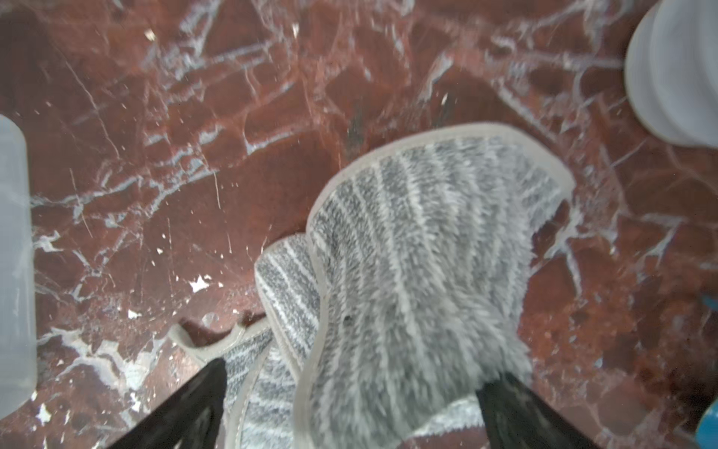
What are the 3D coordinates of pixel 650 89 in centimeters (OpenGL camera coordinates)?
(17.4, 7.4, -14.6)

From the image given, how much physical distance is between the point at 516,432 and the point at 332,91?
6.86 inches

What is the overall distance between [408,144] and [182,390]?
15.5cm

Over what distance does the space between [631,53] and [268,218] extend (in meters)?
0.24

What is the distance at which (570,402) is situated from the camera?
6.76 inches

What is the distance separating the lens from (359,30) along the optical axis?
0.16 metres

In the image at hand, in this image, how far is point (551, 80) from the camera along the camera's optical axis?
16.0 centimetres

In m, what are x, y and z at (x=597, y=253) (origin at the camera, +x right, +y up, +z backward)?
(0.163, -0.017, -0.166)

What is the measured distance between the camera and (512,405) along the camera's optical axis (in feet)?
0.24

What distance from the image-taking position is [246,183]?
0.17 metres

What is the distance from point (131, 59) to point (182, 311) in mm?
157

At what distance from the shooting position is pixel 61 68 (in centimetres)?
16.4

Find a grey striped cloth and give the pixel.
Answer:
[419,272]

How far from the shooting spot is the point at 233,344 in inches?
6.54

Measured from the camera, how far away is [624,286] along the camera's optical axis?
167 millimetres
